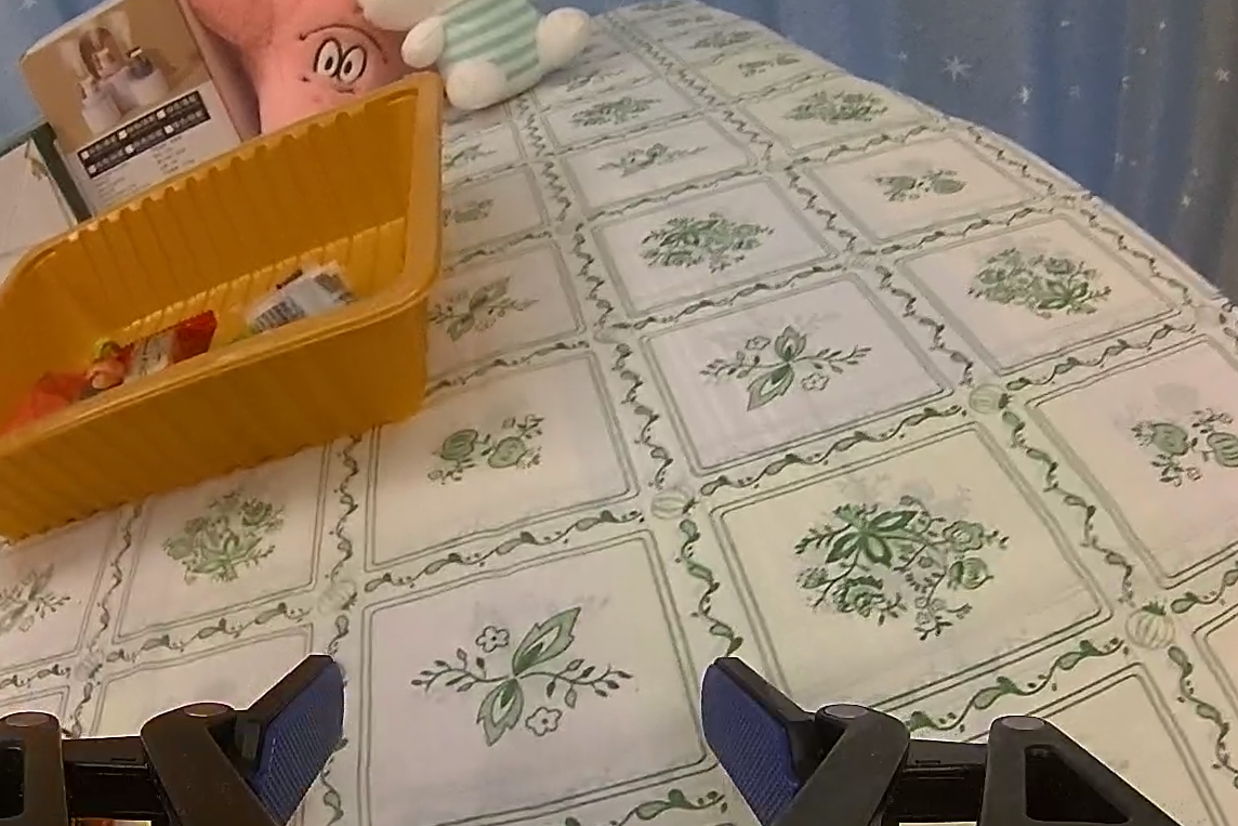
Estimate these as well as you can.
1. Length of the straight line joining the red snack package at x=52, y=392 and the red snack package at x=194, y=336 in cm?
7.4 cm
